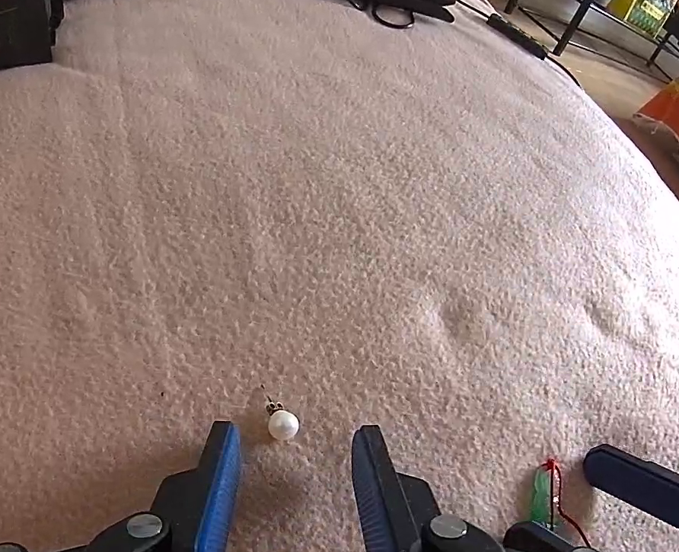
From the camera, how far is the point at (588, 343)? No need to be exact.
19 cm
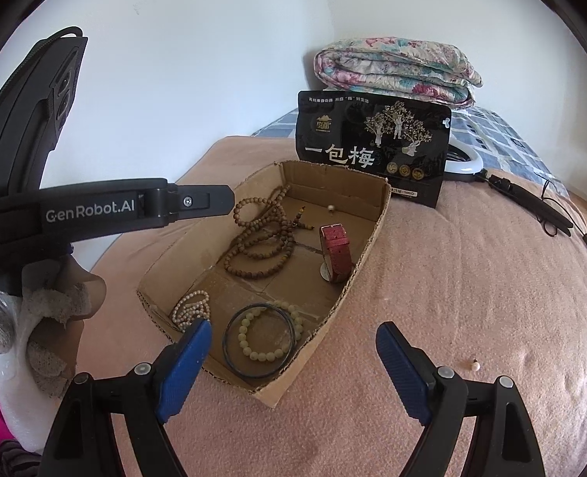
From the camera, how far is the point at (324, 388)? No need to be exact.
17 cm
